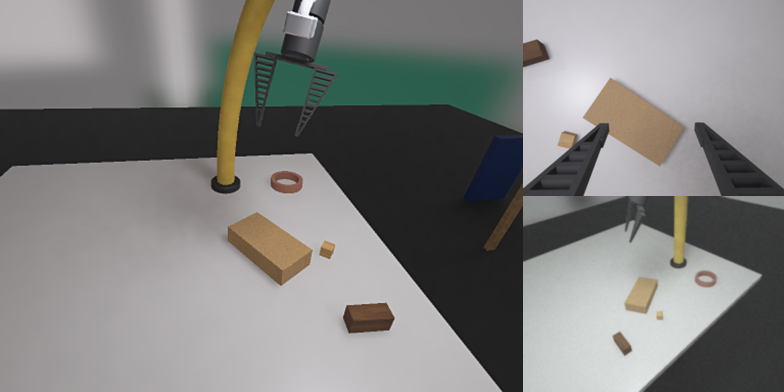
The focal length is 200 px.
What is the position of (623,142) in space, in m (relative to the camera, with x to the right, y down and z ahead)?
(-0.058, 0.084, 0.384)

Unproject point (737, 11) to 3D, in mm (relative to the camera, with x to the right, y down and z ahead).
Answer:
(195, -202, 473)

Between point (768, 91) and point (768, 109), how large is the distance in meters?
0.04

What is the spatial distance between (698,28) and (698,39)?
0.02 meters

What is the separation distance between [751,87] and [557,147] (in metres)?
0.45

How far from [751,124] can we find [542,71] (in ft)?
1.55

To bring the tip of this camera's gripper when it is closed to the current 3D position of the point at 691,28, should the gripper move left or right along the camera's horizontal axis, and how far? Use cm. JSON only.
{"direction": "right", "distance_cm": 8.6}

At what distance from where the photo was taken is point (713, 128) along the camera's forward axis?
460 mm

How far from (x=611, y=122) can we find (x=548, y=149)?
0.14m

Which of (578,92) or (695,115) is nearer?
(578,92)

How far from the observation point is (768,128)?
1.581ft

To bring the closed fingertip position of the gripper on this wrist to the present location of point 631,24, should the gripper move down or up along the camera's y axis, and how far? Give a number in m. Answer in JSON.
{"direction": "up", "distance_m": 0.175}

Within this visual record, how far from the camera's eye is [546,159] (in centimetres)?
40.5

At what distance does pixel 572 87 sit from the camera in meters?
0.41

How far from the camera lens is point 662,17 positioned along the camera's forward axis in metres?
0.45

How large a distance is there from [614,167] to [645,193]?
0.09 m

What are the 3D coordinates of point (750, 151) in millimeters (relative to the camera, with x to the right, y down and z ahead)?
(227, 123, 474)

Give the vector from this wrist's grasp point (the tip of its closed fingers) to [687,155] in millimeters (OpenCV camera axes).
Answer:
(77, 108, 311)

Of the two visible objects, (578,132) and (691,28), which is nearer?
(578,132)

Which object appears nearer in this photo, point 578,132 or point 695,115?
point 578,132

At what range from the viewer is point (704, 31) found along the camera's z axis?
1.507 feet

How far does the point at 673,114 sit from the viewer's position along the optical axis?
44.6cm

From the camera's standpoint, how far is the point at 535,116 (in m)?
0.40

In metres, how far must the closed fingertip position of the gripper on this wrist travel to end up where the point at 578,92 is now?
0.32

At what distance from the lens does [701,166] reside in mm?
455
